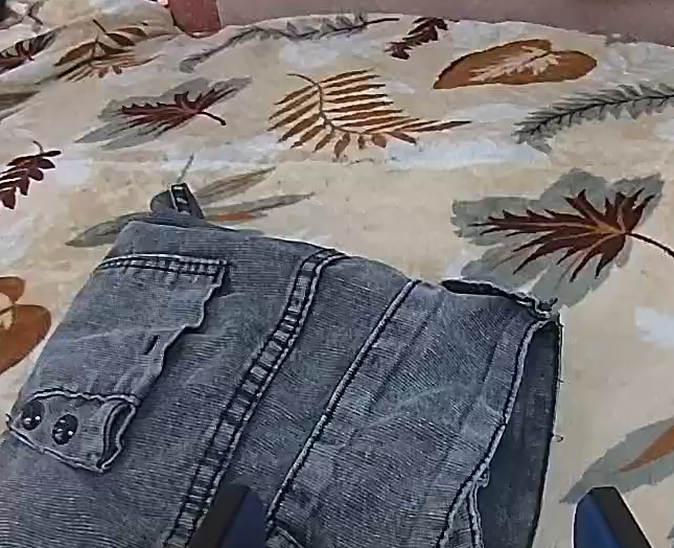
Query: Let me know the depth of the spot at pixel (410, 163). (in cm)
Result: Approximately 47 cm.
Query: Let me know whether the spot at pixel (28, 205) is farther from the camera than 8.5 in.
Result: Yep
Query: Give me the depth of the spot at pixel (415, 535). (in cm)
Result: About 22 cm.
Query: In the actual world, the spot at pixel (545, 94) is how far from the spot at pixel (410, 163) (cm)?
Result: It comes to 17 cm.
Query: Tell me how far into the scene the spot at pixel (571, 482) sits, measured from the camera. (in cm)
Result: That's 26 cm.
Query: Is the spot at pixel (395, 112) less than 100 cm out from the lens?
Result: Yep
